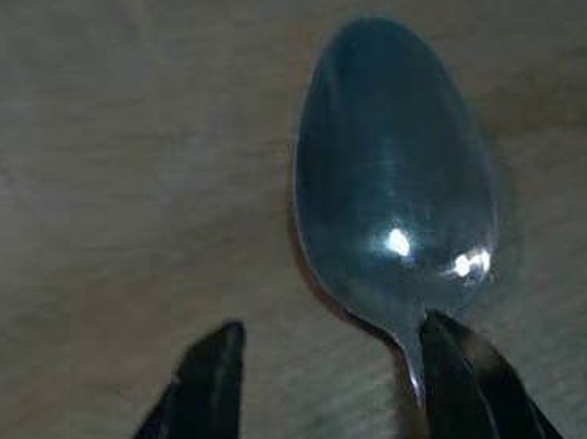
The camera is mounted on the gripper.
Estimate depth: the spot at <18, 288>. Tell me briefly.
12.7 cm from the camera.
Can you tell how far the spot at <64, 370> is from the camera? Tell me briefly.
About 12.1 cm.
Roughly how much farther back than the spot at <359, 294> is the spot at <538, 133>? Answer in a sentence.
The spot at <538, 133> sits 2.5 cm further back.
I need to know: is the spot at <274, 311> nearer the camera than the spot at <291, 56> is?
yes
Give the depth of the spot at <105, 26> relative to the camera. Tell me briefly.
Approximately 15.1 cm.
